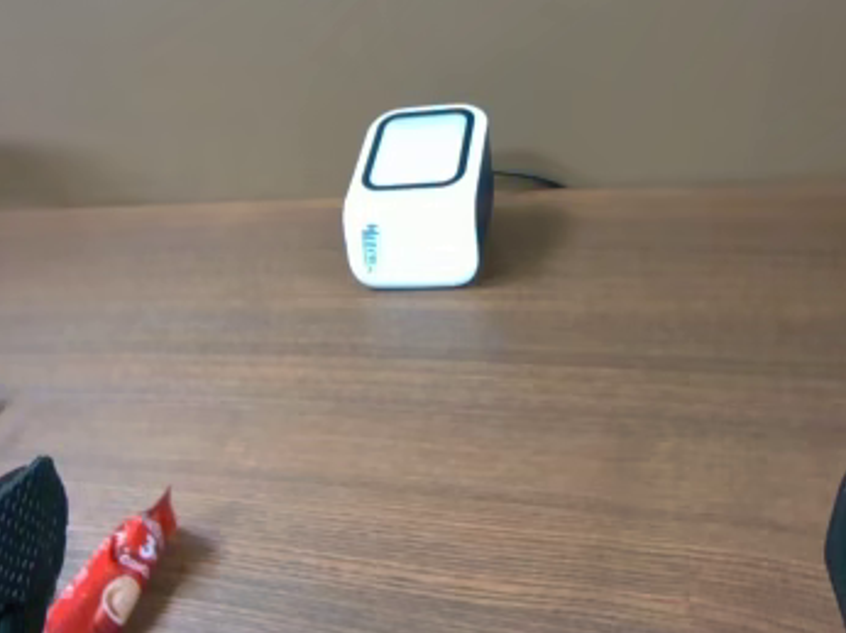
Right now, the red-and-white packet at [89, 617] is 27.1 centimetres from the gripper tips.
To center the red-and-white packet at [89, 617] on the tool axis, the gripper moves 13.7 centimetres to the left and 19.1 centimetres down.
